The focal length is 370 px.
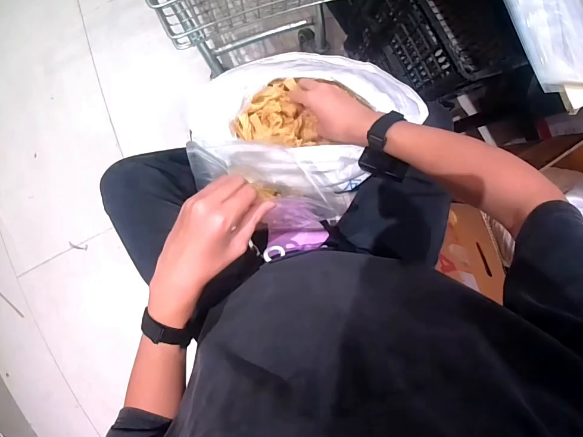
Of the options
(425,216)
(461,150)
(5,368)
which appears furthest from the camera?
(5,368)

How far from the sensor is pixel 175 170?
0.665 meters

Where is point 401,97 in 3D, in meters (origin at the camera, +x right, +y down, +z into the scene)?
(0.184, -0.205, 0.572)

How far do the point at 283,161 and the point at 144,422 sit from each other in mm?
398

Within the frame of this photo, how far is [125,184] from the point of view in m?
0.581

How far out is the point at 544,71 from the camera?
0.379m

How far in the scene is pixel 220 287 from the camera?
0.556 meters

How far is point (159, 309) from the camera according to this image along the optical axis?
0.367 meters

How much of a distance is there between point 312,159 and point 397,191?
164 mm

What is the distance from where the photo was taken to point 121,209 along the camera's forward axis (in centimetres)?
58.8

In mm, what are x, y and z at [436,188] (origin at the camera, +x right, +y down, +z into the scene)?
(215, -49, 516)

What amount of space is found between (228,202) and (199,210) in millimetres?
29

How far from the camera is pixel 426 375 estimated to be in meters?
0.231

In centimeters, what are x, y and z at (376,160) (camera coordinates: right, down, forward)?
(11.8, -8.1, 49.6)

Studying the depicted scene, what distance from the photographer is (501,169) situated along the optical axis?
0.320m

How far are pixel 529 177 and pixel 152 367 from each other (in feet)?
1.476

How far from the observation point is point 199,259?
0.356 metres

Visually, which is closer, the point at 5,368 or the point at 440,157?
the point at 440,157

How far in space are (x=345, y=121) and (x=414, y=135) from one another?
0.373 feet

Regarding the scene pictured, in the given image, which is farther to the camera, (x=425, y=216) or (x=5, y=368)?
(x=5, y=368)

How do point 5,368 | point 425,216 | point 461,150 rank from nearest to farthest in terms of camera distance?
1. point 461,150
2. point 425,216
3. point 5,368

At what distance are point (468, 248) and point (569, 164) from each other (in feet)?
1.311
